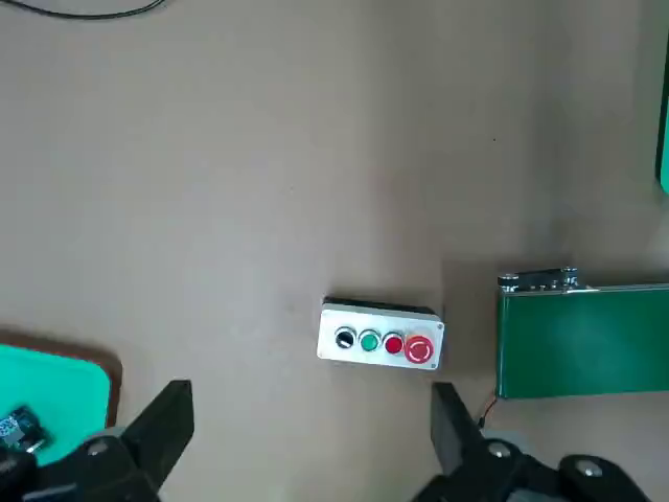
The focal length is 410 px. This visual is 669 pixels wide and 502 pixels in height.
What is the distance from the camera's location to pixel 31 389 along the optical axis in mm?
630

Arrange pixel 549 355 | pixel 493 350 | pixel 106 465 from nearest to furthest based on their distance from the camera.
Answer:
pixel 106 465 → pixel 549 355 → pixel 493 350

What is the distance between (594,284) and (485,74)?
14.02 inches

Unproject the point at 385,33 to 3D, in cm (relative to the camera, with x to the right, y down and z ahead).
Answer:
(6.8, -30.8, 55.7)

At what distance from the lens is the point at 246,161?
584mm

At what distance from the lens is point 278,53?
561mm

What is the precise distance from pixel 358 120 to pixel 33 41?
460 mm

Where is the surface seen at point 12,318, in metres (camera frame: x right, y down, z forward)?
(-0.499, 0.095, 0.618)

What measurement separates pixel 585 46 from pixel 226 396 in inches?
29.14

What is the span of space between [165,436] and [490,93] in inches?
23.55

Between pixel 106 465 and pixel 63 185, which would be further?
pixel 63 185

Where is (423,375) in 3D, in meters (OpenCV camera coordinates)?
(0.138, 0.188, 0.639)

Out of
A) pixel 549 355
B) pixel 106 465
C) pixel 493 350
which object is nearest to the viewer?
pixel 106 465

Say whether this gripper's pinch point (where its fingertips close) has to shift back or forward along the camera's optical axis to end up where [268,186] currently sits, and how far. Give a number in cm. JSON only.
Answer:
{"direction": "forward", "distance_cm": 43.4}

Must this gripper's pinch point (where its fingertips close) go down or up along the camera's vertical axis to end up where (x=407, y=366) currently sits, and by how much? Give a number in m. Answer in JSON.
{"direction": "down", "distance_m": 0.101}

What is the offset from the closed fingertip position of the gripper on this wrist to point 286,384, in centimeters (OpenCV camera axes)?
(-6.9, 15.1, 48.3)

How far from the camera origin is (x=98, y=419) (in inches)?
24.88

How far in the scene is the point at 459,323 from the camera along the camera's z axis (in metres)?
0.625

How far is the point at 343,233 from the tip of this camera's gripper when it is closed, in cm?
45.5

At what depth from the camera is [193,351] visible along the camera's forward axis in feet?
2.066

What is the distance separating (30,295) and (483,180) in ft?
2.305

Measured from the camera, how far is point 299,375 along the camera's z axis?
0.637m

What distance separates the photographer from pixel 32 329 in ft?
2.040

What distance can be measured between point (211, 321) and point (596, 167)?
2.027 ft

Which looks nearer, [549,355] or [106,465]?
[106,465]

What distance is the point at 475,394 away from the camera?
644 mm

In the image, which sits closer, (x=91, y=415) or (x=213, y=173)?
(x=213, y=173)
